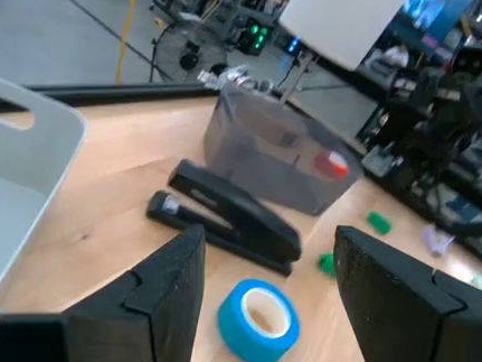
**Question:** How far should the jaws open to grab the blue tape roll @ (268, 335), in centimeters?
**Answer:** 6 centimeters.

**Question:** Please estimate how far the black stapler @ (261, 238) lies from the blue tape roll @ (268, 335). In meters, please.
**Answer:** 0.10 meters.

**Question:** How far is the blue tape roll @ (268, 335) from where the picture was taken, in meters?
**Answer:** 0.26 meters.

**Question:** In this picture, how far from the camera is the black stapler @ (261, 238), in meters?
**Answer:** 0.35 meters.

